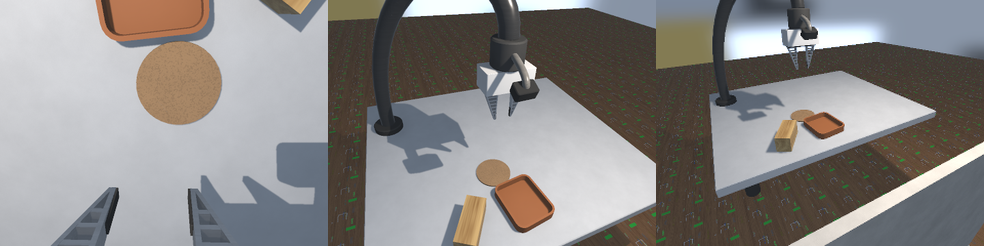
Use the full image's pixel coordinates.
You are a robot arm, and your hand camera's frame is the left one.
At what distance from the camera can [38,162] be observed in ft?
1.123

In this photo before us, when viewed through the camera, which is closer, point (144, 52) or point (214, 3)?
point (214, 3)

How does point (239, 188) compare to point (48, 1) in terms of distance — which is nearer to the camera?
point (48, 1)

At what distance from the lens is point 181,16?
0.881ft

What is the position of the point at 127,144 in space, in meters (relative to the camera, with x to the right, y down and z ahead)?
(-0.046, 0.027, 0.330)

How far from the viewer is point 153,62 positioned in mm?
286

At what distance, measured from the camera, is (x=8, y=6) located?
0.271 m

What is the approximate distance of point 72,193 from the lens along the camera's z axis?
0.360 meters

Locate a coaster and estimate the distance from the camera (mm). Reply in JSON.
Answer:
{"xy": [178, 83], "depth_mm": 294}

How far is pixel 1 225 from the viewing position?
1.264ft

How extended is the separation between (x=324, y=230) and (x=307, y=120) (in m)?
0.180

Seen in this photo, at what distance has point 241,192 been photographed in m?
0.354

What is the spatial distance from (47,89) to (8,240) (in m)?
0.255

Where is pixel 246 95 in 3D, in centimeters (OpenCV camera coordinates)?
(9.6, -3.1, 30.2)

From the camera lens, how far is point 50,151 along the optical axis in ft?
1.101

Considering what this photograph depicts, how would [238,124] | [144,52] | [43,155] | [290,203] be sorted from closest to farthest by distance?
[144,52], [238,124], [43,155], [290,203]

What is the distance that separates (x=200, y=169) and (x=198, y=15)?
0.610 ft

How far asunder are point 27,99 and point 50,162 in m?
0.087
